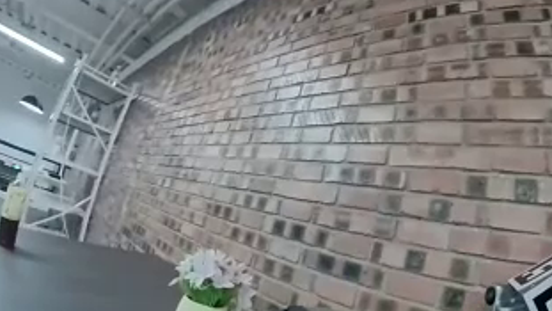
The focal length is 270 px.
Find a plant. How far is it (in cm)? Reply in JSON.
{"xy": [215, 281], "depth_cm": 56.9}
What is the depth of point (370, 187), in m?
0.68
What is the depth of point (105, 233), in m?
1.84
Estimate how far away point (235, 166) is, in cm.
104.7
